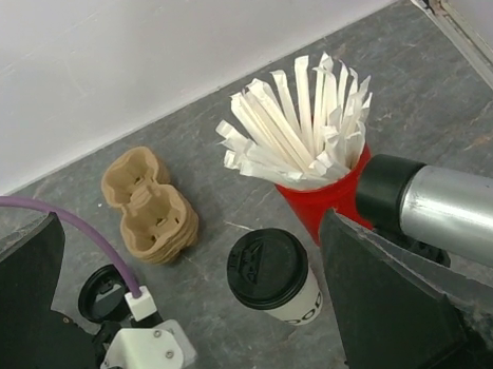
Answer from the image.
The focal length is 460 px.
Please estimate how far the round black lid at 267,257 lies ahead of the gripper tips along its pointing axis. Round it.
Approx. 15 centimetres.
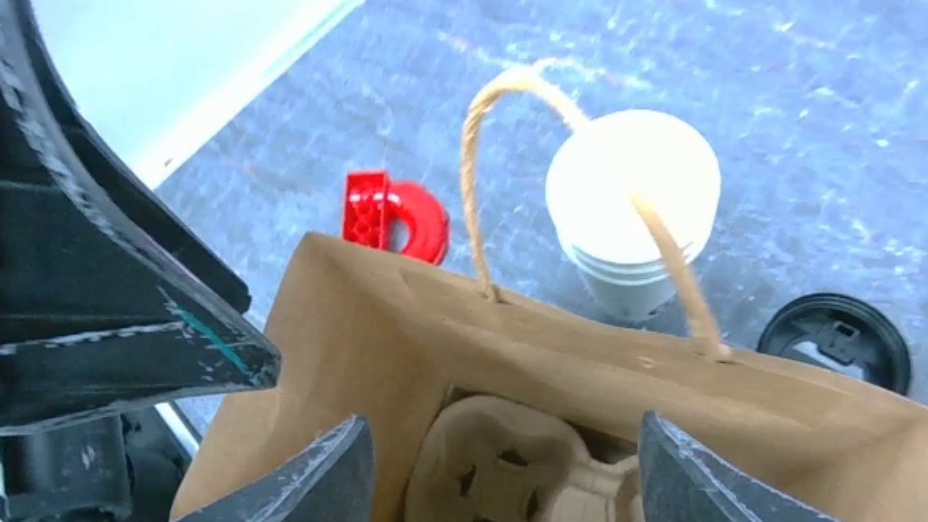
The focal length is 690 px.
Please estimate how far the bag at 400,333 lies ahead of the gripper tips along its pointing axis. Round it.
Approx. 14 centimetres.
